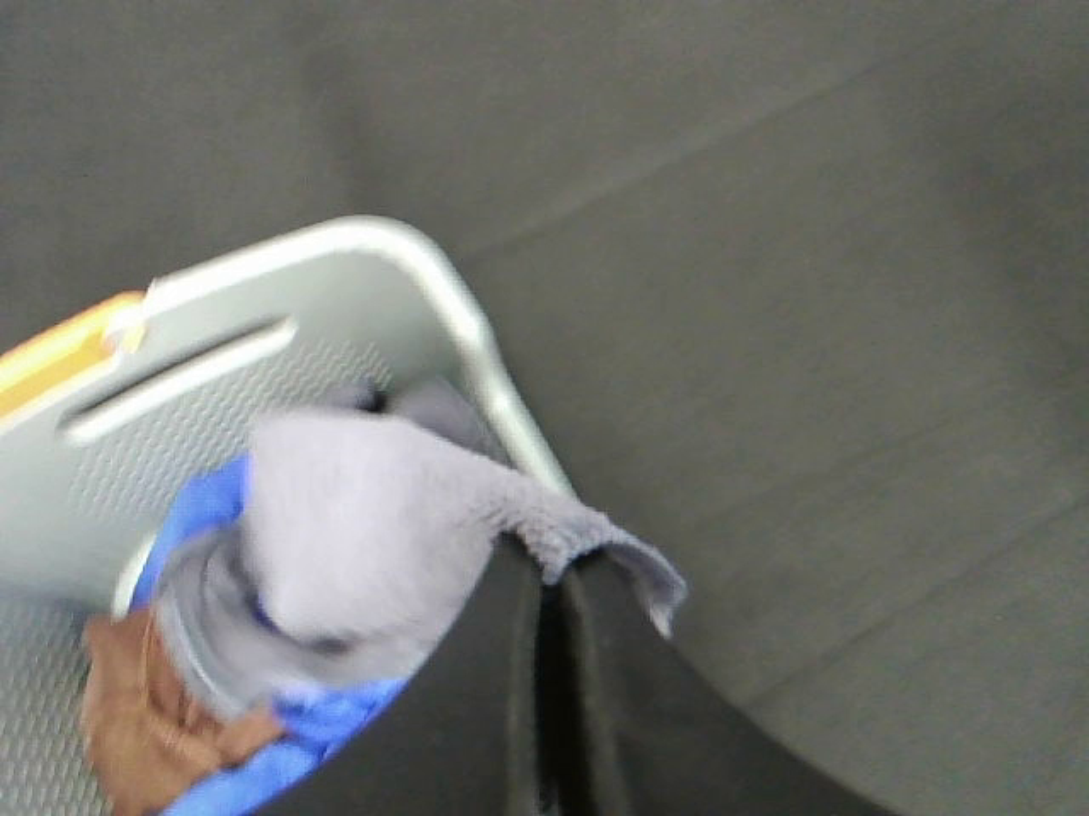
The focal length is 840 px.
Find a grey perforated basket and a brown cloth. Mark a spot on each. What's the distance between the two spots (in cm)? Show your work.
Grey perforated basket: pixel (342, 247), depth: about 37.3 cm
Brown cloth: pixel (145, 716), depth: about 40.9 cm
Offset across the image: about 24.5 cm
Depth offset = 40.9 - 37.3 = 3.6 cm
Total distance = sqrt(offset across the image^2 + depth offset^2) = sqrt(24.5^2 + 3.6^2) = 24.8 cm
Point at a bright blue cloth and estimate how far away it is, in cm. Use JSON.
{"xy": [325, 733], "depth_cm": 40.4}
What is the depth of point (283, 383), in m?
0.44
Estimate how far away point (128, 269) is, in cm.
58.8
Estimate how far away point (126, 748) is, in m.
0.41
